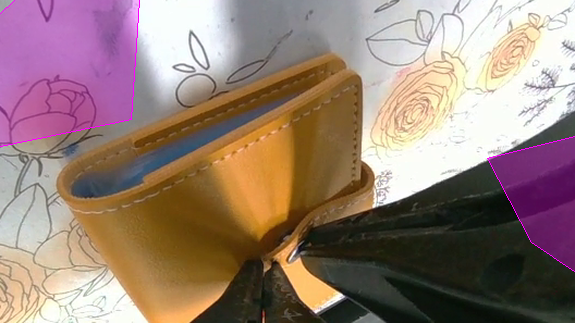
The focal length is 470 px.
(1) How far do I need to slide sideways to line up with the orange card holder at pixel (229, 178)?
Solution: left 0.7 cm
